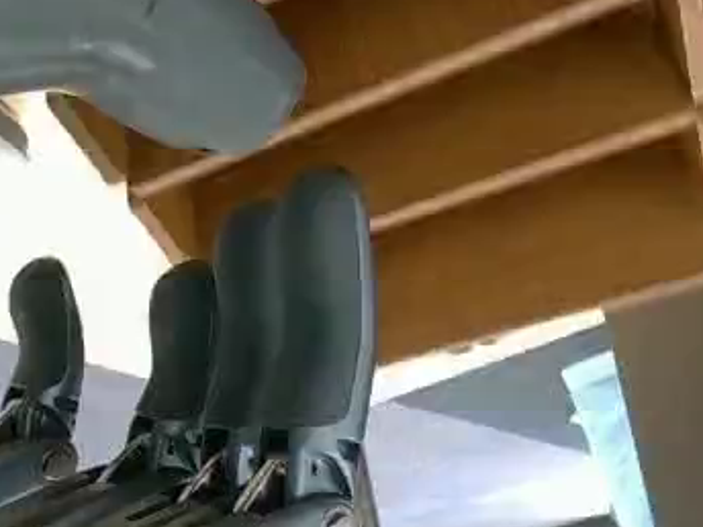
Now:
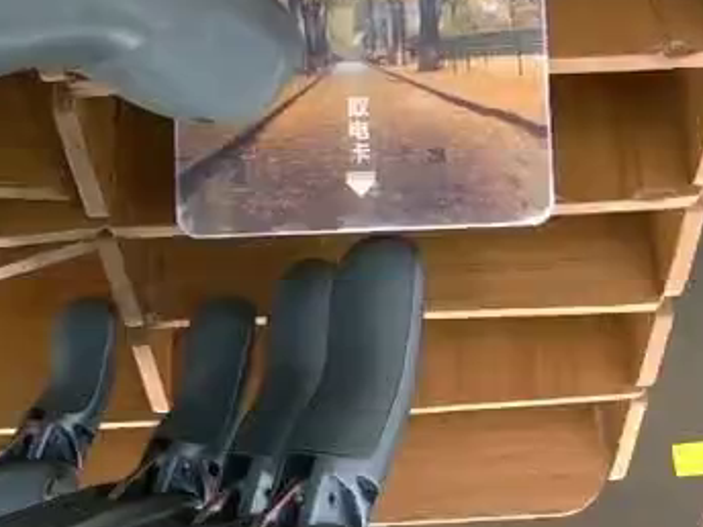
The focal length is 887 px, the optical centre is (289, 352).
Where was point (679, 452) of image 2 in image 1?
out of view
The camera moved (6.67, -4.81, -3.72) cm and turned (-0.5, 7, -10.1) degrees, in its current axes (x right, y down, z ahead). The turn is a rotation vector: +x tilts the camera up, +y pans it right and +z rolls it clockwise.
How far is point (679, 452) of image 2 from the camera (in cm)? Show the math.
Match in image 1: out of view, so can't triangulate
Depth ≈ 29.4 cm
